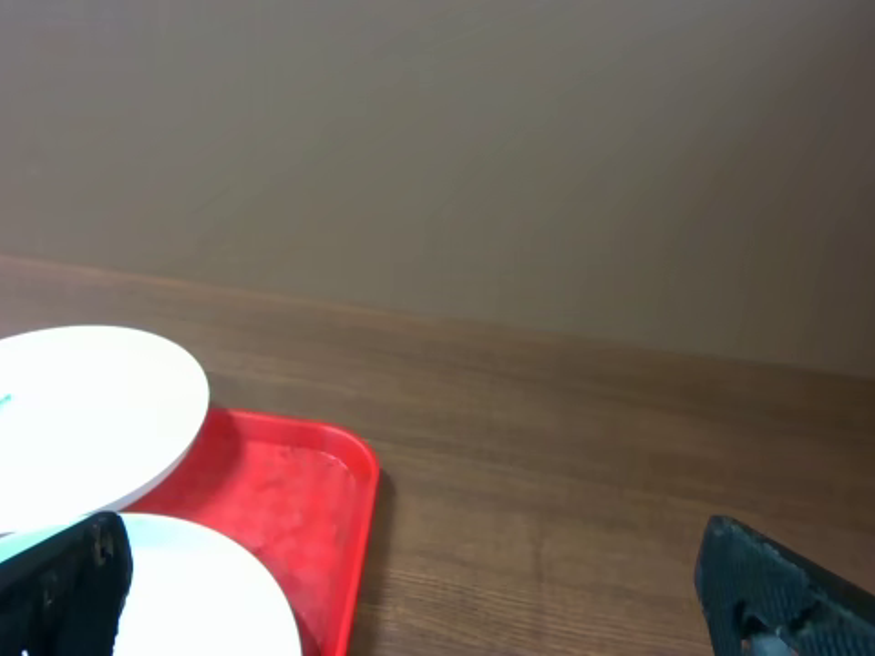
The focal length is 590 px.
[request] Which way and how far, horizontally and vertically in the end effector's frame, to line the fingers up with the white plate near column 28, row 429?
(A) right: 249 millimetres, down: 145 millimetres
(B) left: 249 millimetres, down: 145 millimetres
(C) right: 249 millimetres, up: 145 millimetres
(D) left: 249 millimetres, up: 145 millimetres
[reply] B
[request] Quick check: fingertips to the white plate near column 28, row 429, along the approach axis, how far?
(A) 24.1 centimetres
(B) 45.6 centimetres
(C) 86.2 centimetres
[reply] A
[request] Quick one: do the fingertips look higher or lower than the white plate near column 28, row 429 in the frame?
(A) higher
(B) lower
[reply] B
